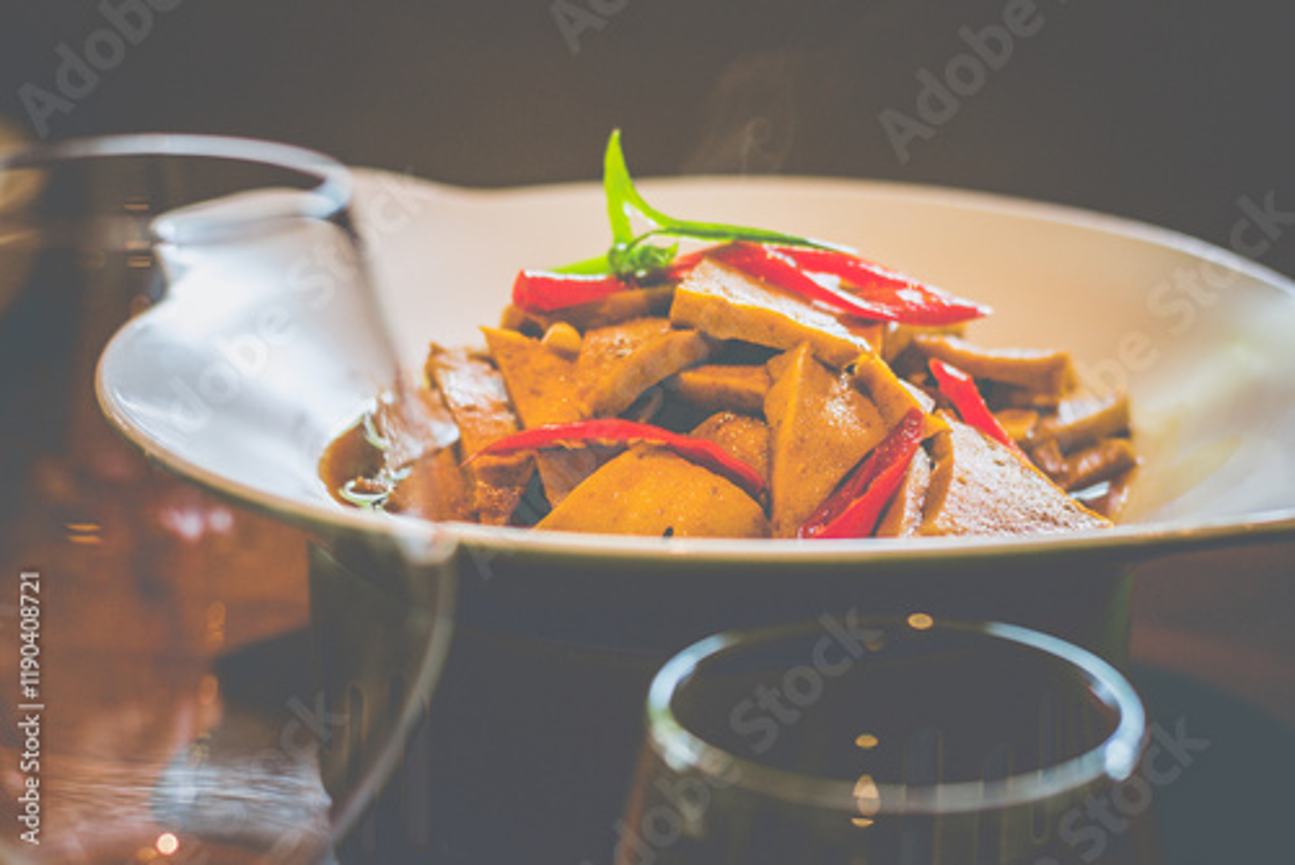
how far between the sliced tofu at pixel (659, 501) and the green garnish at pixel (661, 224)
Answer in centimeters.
8.9 cm.
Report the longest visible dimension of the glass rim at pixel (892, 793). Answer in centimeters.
6.0 cm.
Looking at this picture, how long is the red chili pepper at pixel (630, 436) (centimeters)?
5.8 cm.
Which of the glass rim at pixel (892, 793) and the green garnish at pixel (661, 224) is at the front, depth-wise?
The glass rim.
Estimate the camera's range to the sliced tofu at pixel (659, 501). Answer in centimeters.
38.6 cm.
